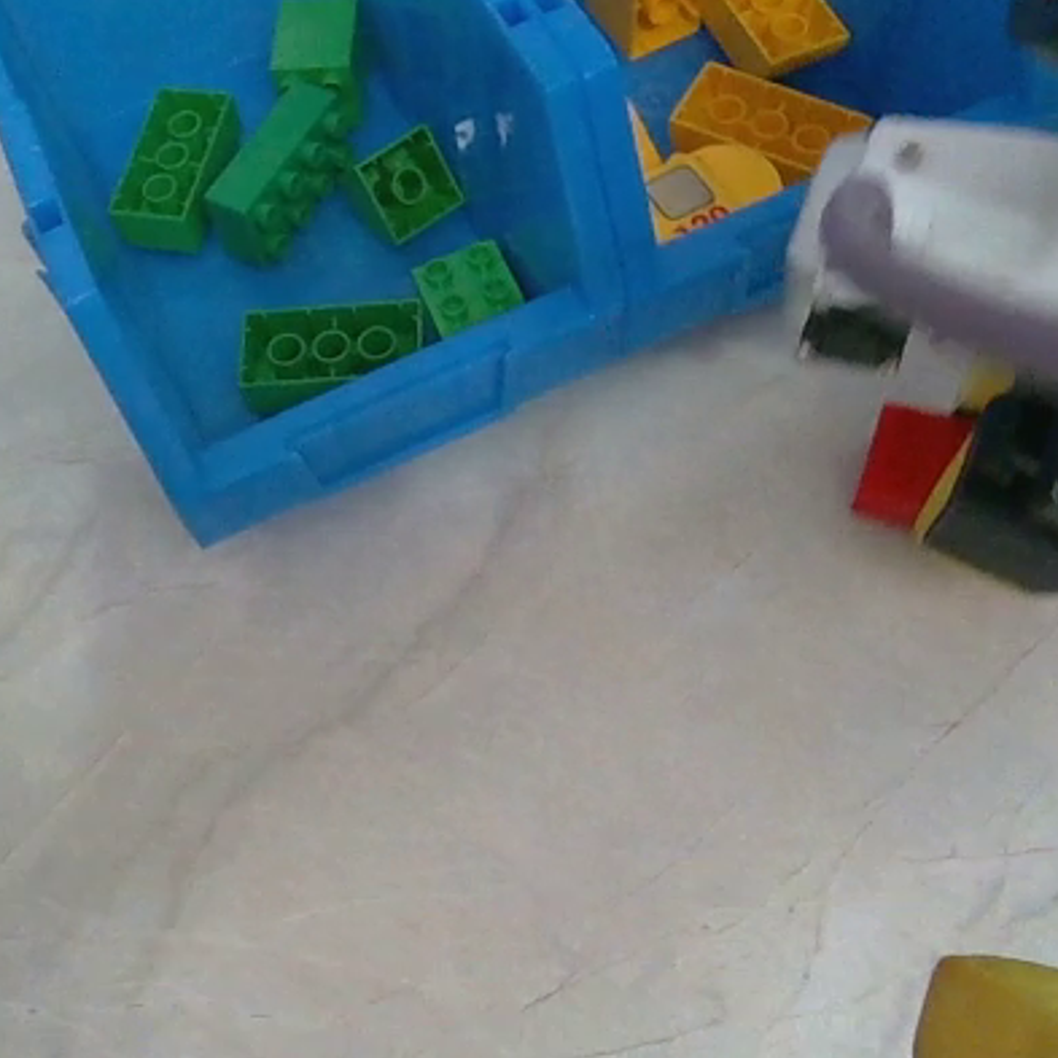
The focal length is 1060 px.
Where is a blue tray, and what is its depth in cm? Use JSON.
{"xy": [494, 57], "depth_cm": 30.5}
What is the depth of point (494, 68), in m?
0.31
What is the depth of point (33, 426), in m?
0.40
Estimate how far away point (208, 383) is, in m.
0.39
